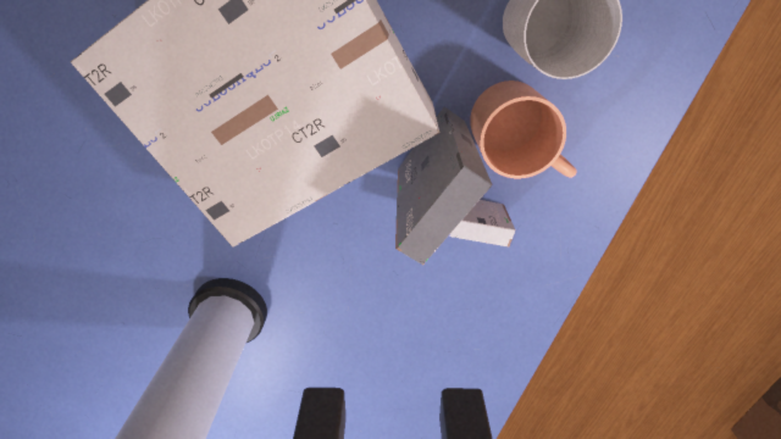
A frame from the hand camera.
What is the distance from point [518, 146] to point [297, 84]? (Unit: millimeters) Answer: 228
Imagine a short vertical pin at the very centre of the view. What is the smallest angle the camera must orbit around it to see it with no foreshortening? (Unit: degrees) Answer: 62
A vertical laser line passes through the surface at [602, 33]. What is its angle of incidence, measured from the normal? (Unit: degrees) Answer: 89
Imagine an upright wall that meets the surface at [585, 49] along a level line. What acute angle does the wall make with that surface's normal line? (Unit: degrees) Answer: 88
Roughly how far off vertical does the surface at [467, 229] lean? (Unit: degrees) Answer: 90
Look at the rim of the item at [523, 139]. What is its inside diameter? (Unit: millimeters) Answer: 65
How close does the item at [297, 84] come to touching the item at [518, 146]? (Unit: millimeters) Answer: 39
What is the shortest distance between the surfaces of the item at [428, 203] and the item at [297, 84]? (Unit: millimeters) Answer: 11
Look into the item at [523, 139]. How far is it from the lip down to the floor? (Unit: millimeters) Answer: 64
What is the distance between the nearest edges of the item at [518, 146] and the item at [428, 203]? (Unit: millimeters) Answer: 5
